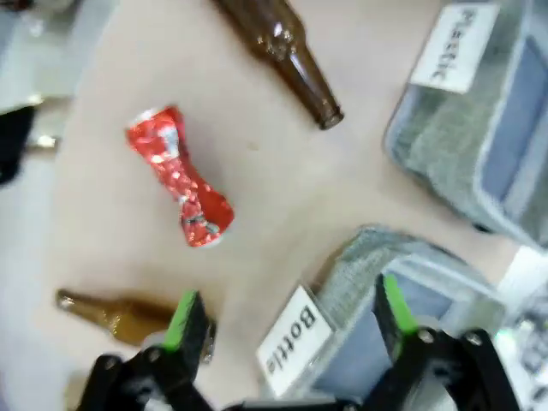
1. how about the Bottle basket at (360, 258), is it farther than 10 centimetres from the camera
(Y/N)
Y
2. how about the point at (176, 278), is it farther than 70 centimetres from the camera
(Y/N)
N
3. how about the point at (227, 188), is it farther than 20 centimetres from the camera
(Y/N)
Y
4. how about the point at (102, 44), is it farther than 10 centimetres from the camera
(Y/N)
Y
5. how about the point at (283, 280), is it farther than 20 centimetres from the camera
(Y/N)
Y
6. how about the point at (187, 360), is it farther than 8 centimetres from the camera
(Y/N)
Y
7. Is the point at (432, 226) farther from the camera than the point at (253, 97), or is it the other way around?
the point at (432, 226)
